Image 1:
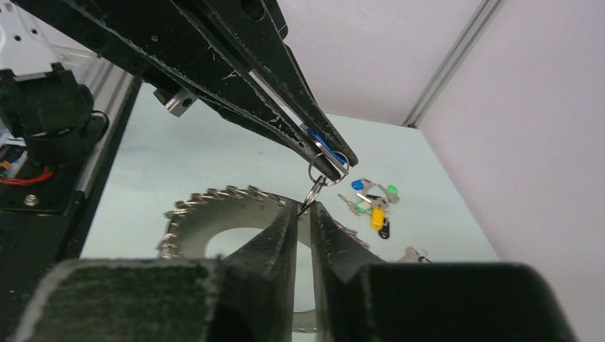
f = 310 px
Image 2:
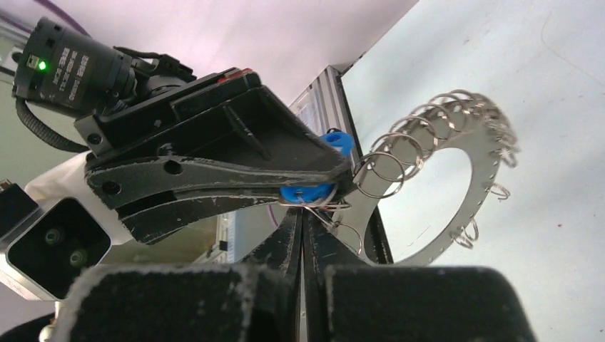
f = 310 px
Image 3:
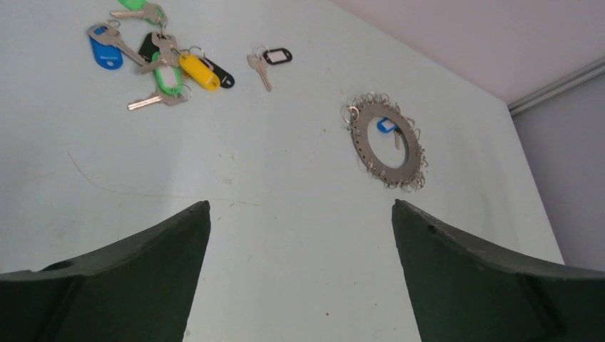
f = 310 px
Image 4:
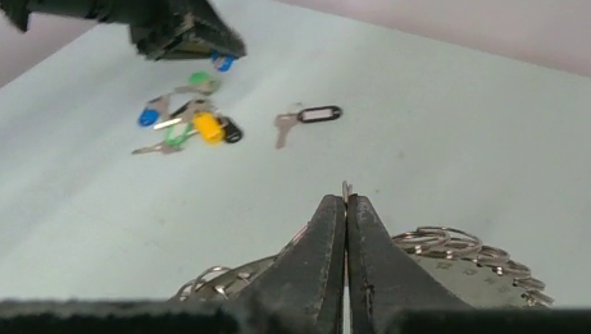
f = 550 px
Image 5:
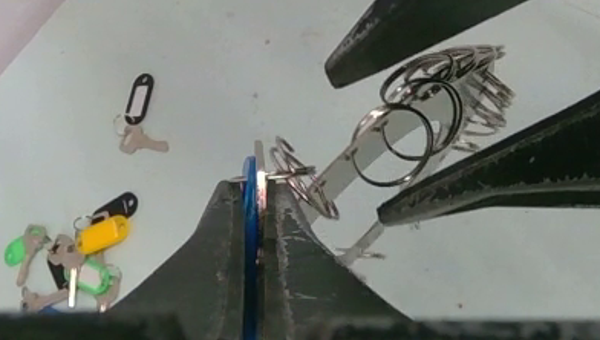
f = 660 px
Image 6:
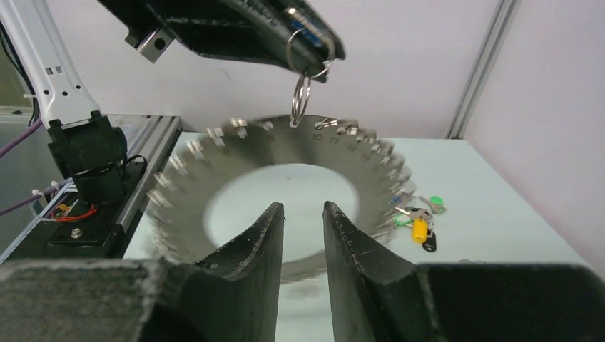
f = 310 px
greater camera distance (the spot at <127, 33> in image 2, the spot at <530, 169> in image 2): the spot at <127, 33> in image 2
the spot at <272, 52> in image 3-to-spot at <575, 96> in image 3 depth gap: 13.2 inches
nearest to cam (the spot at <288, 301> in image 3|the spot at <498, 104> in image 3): the spot at <288, 301> in image 3
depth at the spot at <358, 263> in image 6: 3.0 inches
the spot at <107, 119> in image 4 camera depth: 26.0 inches
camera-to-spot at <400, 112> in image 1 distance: 34.9 inches
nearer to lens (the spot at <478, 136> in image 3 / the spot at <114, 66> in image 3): the spot at <114, 66> in image 3
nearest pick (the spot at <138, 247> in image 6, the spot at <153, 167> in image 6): the spot at <138, 247> in image 6
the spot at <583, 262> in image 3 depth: 26.2 inches
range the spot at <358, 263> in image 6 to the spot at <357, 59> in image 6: 27.8 inches
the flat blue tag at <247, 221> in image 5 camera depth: 4.6 inches
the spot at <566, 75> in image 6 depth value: 20.8 inches
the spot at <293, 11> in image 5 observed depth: 20.8 inches
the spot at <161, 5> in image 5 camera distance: 23.5 inches
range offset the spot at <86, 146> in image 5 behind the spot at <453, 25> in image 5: 16.0 inches
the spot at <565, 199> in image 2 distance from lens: 12.5 inches
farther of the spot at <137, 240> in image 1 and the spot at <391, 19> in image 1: the spot at <391, 19> in image 1
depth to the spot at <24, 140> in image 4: 25.9 inches
